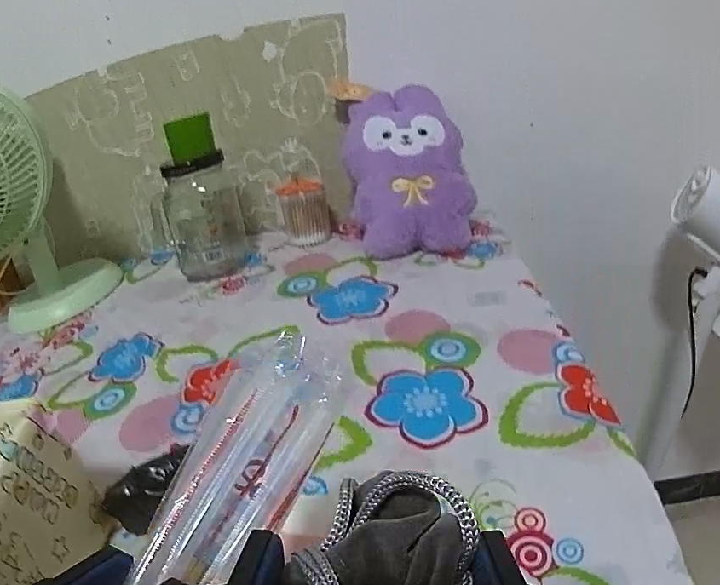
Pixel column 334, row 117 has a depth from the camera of 66.2 cm.
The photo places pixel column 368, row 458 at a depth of 30.8 cm.
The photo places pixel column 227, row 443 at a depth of 14.7 cm.
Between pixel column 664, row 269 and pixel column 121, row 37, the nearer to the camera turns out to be pixel column 121, row 37.
